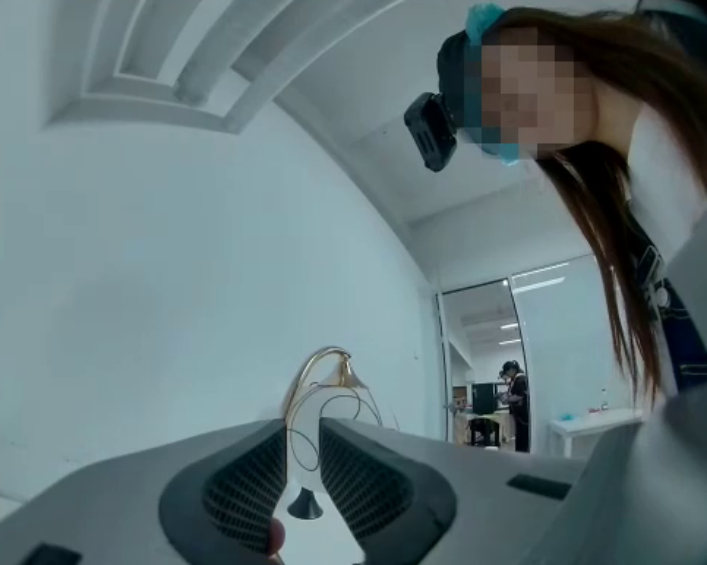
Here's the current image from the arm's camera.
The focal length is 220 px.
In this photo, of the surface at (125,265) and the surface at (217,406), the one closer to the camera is the surface at (125,265).
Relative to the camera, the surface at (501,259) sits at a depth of 2.3 meters.
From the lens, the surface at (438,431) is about 1.8 meters away.
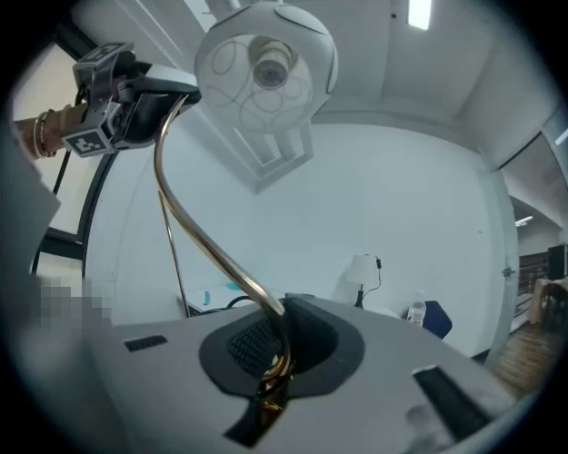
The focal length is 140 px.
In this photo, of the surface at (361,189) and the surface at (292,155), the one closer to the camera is the surface at (361,189).
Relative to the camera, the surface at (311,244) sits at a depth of 1.0 meters.
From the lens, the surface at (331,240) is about 1.0 meters away.
